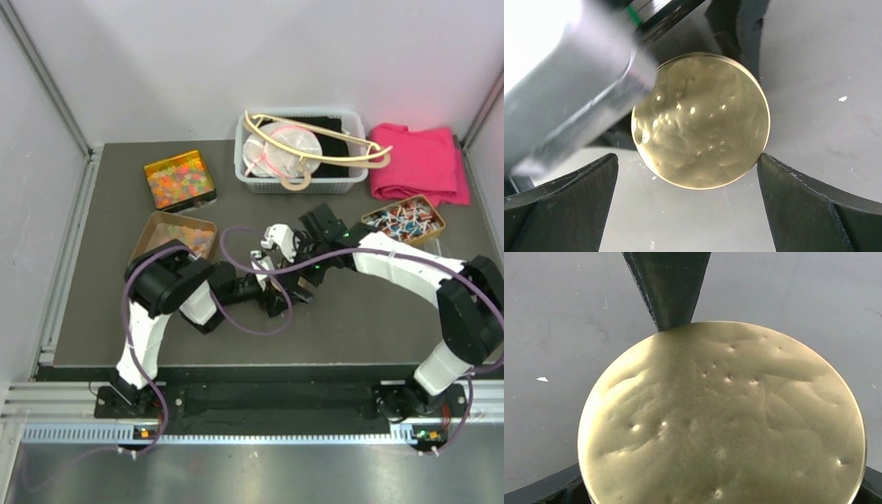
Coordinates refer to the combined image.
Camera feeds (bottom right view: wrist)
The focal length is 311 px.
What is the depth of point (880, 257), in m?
0.255
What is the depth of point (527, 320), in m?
0.200
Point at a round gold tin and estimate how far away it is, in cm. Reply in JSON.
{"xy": [721, 444], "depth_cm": 8.3}
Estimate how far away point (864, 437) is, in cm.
8.5
